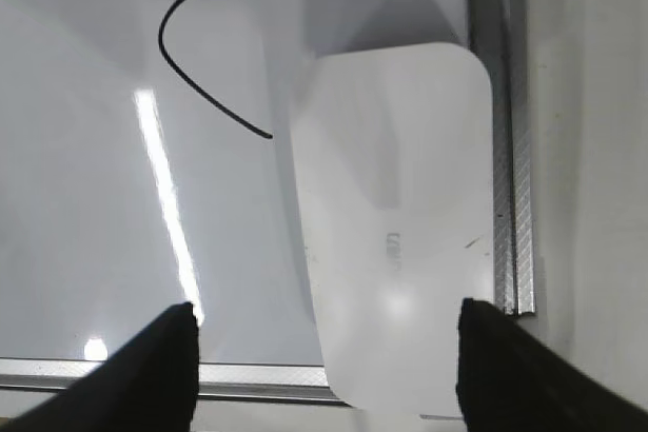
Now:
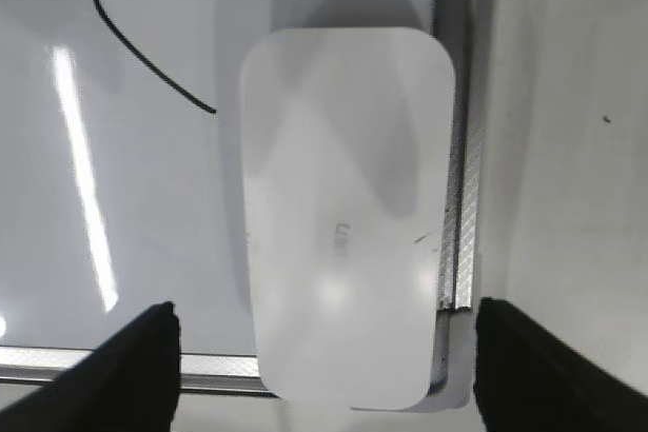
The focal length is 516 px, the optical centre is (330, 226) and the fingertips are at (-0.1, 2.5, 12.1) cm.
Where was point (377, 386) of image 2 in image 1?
[442, 391]
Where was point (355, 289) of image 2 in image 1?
[413, 296]
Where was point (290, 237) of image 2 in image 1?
[345, 248]
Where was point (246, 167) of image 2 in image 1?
[299, 184]
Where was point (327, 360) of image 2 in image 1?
[391, 367]
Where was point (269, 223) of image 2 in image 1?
[324, 236]
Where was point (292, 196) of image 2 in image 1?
[344, 209]
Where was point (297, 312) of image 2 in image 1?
[362, 323]
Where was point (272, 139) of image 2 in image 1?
[321, 157]
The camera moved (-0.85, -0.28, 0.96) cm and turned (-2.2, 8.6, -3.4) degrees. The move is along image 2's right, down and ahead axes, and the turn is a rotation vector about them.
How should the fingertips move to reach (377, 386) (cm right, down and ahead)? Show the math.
Same point in image 1: (442, 391)
Lens distortion: small
Without the rotation = (442, 391) rotated by (2.2, -8.6, 3.4) degrees = (353, 370)
Shift in x = 353 - 377 = -24 px
Pixels from centre = 353 - 330 = 23 px
Depth = (focal length * move right - pixels from centre * move ahead) / shift = (516 * (-0.85) - 23 * 0.96) / (-24) = (-438.6 - 22.08) / (-24) = -460.68 / (-24) = 19.2 cm
Right of the camera = (x - centre x) * depth / focal length = (377 - 330) * 19.2 / 516 = 1.7 cm
Down from the camera = (y - centre y) * depth / focal length = (386 - 226) * 19.2 / 516 = 6.0 cm
From the fingertips = (right, down, depth) - fingertips = (1.7, 6.0, 19.2) - (-0.1, 2.5, 12.1) = (1.8, 3.5, 7.1) cm
Between the fingers? no
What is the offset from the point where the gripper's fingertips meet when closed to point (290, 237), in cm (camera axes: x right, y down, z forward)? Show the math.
Same point in image 1: (345, 248)
Lens distortion: small
Without the rotation = (345, 248) rotated by (2.2, -8.6, 3.4) degrees = (267, 227)
Shift in x = 267 - 290 = -23 px
Pixels from centre = 267 - 330 = -63 px
Depth = (focal length * move right - pixels from centre * move ahead) / shift = (516 * (-0.85) - (-63) * 0.96) / (-23) = (-438.6 - (-60.48)) / (-23) = -378.12 / (-23) = 16.4 cm
Right of the camera = (x - centre x) * depth / focal length = (290 - 330) * 16.4 / 516 = -1.3 cm
Down from the camera = (y - centre y) * depth / focal length = (237 - 226) * 16.4 / 516 = 0.3 cm
From the fingertips = (right, down, depth) - fingertips = (-1.3, 0.3, 16.4) - (-0.1, 2.5, 12.1) = (-1.2, -2.2, 4.3) cm
Between the fingers? no
